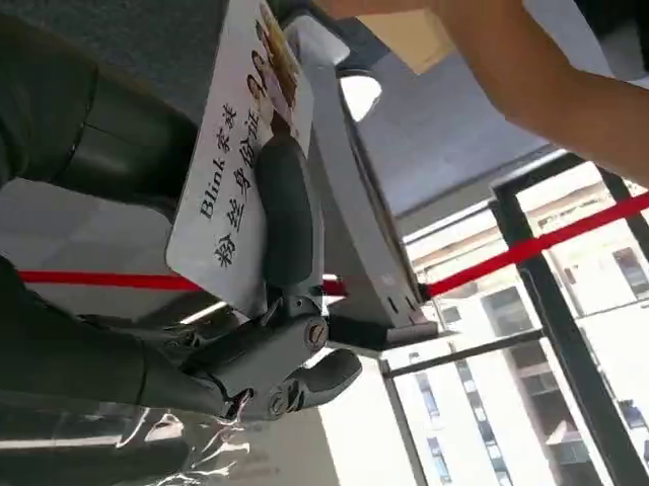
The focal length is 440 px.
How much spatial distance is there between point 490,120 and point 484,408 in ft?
7.371

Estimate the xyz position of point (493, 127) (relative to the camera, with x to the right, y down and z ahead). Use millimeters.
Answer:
(1004, -696, 2722)

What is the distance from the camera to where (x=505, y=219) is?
11.840 feet

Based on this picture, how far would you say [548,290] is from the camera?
10.626 feet

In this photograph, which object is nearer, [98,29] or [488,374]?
[98,29]

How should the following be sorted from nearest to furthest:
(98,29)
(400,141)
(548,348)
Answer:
1. (98,29)
2. (400,141)
3. (548,348)

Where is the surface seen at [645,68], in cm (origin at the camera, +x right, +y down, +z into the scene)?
(59.9, -32.8, 87.4)

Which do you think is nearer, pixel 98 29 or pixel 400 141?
pixel 98 29

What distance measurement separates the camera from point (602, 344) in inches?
121.40

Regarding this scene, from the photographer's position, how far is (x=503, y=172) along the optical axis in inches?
138.01

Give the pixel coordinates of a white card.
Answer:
[226, 193]

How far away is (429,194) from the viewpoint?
139.16 inches

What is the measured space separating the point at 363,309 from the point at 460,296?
278.5 centimetres

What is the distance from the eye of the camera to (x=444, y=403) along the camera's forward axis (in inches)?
146.52

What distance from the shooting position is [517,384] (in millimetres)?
3464

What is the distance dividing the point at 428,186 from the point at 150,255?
2065mm

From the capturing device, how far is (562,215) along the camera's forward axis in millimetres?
3461

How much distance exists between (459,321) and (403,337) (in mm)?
2792
